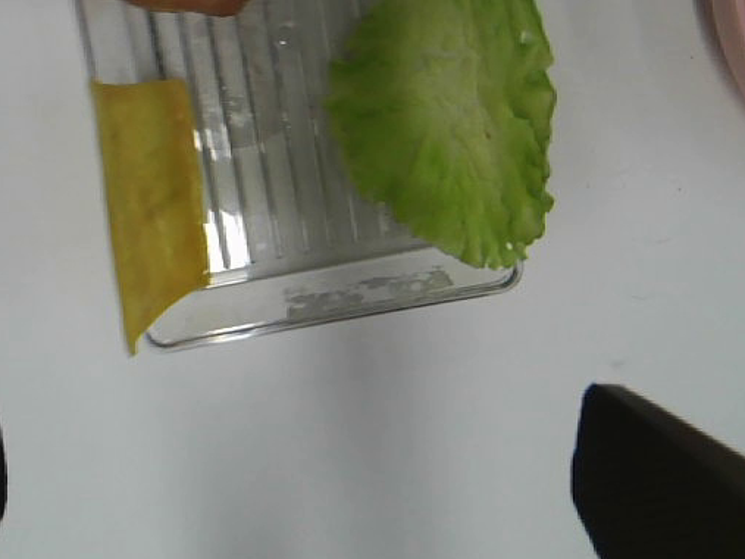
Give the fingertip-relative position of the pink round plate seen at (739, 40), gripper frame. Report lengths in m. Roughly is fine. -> right by 0.16, up by 0.05, forward by 0.16
